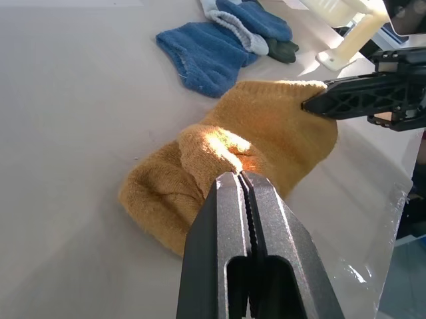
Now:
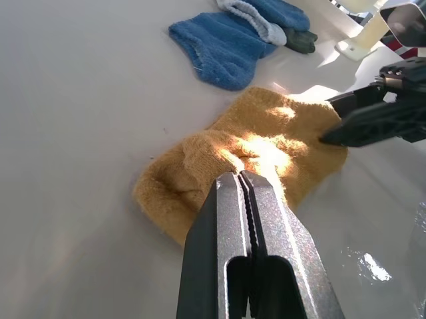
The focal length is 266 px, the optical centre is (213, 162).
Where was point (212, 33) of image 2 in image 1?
[197, 42]
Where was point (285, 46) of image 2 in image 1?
[268, 55]
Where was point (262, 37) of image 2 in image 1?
[245, 47]
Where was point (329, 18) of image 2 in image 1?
[311, 29]
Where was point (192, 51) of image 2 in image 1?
[178, 59]
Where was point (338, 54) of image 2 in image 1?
[318, 64]
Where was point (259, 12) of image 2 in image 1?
[243, 23]
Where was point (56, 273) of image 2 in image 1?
[43, 269]
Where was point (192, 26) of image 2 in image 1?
[179, 36]
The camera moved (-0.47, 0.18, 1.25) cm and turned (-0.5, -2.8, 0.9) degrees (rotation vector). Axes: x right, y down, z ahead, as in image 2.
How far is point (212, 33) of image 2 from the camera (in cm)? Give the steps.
In image 1: (197, 42)
Lens distortion: small
Without the rotation = (197, 42) rotated by (0.5, 2.8, -0.9) degrees = (208, 40)
Parallax in y = 40 − 33 = 7 px, too small to triangulate
Depth by eye ≈ 28.5 cm
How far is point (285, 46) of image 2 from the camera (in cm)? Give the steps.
In image 1: (268, 55)
Lens distortion: small
Without the rotation = (268, 55) rotated by (0.5, 2.8, -0.9) degrees = (280, 50)
Parallax in x = 280 − 285 = -5 px, too small to triangulate
Depth by eye ≈ 36.3 cm
